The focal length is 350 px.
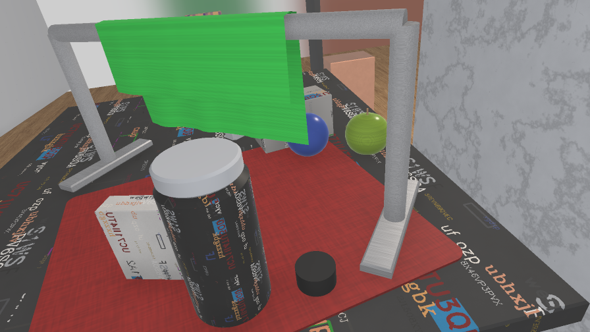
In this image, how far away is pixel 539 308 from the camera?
0.947 feet

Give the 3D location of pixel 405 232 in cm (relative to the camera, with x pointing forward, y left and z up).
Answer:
(37.2, -11.7, -7.1)

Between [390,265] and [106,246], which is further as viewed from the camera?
[106,246]

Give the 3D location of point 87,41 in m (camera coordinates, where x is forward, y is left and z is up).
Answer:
(0.452, 0.268, 0.161)

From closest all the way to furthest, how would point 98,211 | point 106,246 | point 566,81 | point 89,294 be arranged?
point 98,211, point 89,294, point 106,246, point 566,81

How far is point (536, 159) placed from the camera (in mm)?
680

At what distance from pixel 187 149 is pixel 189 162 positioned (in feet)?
0.069

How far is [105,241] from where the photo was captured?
41.5 cm

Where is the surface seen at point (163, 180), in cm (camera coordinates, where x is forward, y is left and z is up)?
(22.8, 8.5, -0.9)

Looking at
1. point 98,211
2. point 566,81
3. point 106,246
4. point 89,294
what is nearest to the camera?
point 98,211

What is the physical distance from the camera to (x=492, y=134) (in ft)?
2.593

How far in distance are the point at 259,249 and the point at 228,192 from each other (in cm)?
7.0

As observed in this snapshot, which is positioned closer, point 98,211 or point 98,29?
point 98,211

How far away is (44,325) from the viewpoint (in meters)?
0.319

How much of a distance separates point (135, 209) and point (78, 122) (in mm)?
614

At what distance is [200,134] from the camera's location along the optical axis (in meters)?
0.672

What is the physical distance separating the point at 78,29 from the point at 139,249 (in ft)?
0.993

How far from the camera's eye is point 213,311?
0.283m

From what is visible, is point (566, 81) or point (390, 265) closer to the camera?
point (390, 265)

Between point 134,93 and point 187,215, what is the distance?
0.278 metres

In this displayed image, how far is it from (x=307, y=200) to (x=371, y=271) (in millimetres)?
140

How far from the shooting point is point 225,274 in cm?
26.3

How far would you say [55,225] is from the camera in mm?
458
